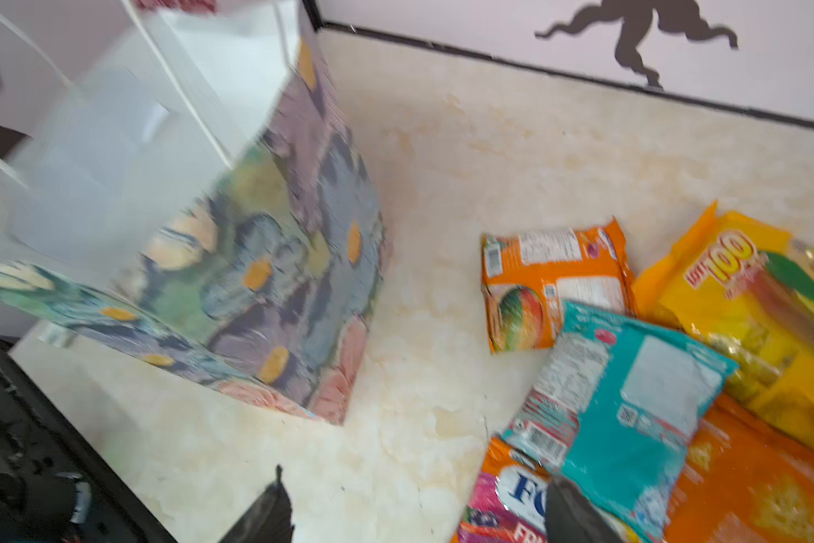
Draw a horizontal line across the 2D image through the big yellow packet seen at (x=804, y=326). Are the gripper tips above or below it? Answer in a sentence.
The gripper tips appear below the big yellow packet seen at (x=804, y=326) in the 2D image.
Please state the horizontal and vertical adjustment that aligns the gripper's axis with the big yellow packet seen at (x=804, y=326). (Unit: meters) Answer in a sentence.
To line the gripper up with the big yellow packet seen at (x=804, y=326) in its own frame, it should move 0.307 m to the right and 0.074 m down.
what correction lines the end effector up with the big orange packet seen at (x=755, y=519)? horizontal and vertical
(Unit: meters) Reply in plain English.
0.248 m to the right and 0.178 m down, then it's aligned.
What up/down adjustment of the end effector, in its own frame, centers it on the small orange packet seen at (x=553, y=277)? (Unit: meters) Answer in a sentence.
The TCP, moving up or down in the end effector's frame to center on the small orange packet seen at (x=553, y=277), needs to go 0.080 m down.
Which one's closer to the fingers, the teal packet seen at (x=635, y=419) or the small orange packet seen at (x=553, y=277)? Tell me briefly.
Should be the teal packet.
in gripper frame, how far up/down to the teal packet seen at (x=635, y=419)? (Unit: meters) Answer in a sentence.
The up/down offset of the teal packet seen at (x=635, y=419) from the tool axis, in the tool frame, is 0.139 m down.
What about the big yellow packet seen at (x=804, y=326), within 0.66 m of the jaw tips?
Yes
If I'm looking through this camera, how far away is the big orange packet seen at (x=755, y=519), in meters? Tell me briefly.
About 0.273 m from the camera.
